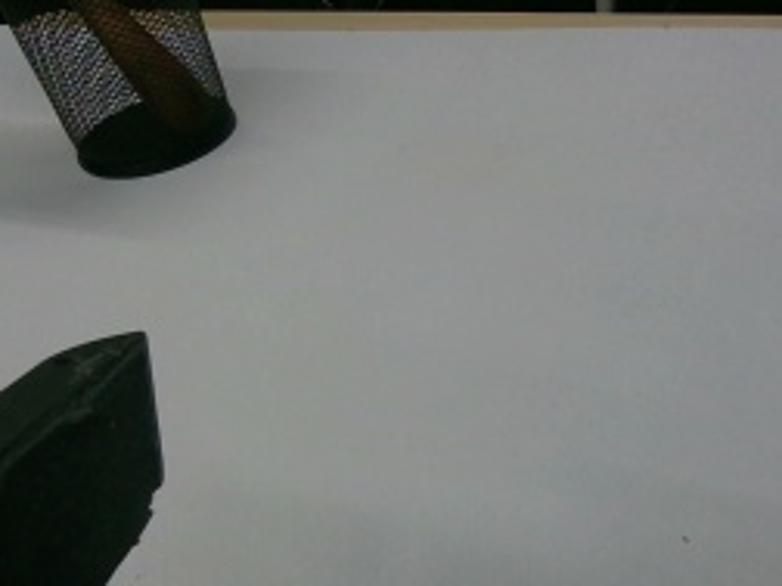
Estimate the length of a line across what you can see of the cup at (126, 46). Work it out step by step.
Actual size: about 7.5 cm
Opposite edges: (39, 76), (200, 21)
Apparent size = sqrt((200 - 39)^2 + (76 - 21)^2) = 170 px
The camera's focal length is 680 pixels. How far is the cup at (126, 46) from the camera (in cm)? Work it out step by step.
Distance = focal length * actual size / apparent size = 680 * 7.5 / 170 = 30.0 cm
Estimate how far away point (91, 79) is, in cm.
29.4
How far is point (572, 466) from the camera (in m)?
0.173
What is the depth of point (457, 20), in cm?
49.8
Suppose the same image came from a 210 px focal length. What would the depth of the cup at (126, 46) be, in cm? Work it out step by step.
Distance = focal length * actual size / apparent size = 210 * 7.5 / 170 = 9.3 cm
